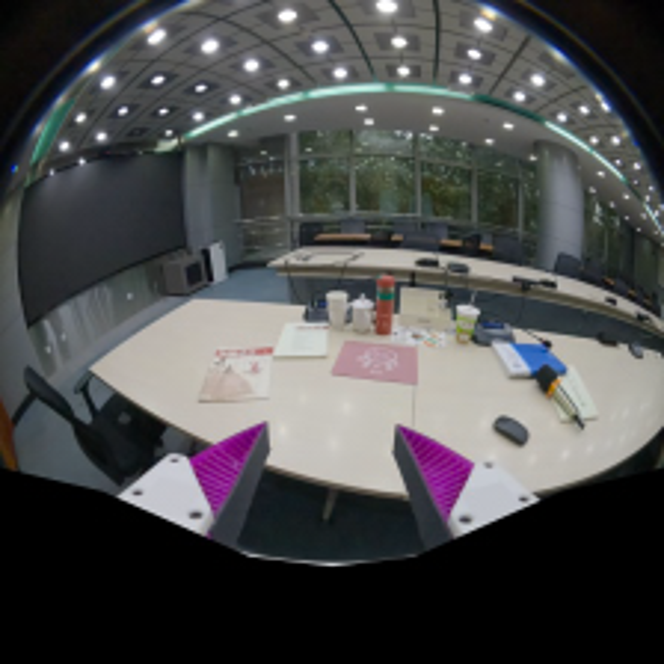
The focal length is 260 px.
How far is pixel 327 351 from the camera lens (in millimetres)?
892

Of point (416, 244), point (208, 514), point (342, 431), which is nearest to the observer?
point (208, 514)

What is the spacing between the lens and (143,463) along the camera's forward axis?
2.528 ft

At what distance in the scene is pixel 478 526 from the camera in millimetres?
55

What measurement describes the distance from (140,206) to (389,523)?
16.101ft

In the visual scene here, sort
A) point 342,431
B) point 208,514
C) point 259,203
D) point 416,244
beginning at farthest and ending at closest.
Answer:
point 259,203, point 416,244, point 342,431, point 208,514

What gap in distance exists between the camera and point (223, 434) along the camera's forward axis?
55.8 centimetres

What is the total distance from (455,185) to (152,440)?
239.87 inches

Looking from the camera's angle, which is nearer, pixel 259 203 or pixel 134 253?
pixel 134 253

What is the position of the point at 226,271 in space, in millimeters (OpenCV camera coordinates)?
(-2206, -1250, 5011)

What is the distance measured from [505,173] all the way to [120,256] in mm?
7597

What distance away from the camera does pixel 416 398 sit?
2.171 feet

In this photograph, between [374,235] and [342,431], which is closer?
[342,431]

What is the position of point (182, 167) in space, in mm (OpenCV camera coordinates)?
(-2846, -3099, 3518)

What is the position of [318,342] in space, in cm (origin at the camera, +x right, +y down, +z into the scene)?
(-5.0, 4.0, 92.8)

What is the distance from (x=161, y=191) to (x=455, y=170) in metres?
5.764

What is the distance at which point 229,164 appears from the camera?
4437 millimetres

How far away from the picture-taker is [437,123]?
3184mm

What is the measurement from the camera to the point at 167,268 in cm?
374.7

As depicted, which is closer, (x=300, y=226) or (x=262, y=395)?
(x=262, y=395)

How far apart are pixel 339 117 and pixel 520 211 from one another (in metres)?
4.397

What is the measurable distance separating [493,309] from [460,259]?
2.043ft

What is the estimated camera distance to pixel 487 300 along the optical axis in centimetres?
222.0
